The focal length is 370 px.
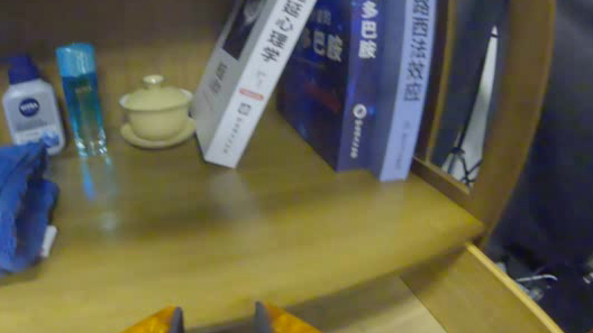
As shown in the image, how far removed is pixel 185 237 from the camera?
25.9cm

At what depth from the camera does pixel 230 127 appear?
1.118 ft

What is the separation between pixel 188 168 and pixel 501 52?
0.993 metres

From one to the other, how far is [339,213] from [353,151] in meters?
0.085

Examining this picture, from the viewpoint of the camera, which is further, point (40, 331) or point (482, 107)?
point (482, 107)

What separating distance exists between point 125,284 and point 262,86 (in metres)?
0.226

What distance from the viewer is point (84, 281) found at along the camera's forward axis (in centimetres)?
20.2

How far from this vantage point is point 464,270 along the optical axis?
11.68 inches

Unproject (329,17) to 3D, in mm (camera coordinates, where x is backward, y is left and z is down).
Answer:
(-328, -38, -163)

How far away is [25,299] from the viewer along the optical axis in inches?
6.90

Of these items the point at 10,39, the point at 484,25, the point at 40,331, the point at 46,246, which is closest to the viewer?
the point at 40,331

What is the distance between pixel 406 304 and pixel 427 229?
114 mm

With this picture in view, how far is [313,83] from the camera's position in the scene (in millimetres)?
387

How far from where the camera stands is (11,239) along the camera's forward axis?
176 mm

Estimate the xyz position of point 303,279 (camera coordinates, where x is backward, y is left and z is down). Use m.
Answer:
(-0.233, -0.007, 0.085)

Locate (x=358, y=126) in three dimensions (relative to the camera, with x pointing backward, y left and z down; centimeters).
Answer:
(-34.7, -6.0, -4.4)

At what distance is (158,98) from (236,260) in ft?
0.742

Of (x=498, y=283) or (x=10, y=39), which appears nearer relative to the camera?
(x=498, y=283)

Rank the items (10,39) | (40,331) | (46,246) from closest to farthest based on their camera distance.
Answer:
(40,331) < (46,246) < (10,39)

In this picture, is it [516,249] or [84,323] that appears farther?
[516,249]

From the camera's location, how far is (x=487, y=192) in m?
0.294

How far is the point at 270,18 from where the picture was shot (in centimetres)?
30.3

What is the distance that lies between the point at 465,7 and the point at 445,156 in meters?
0.540
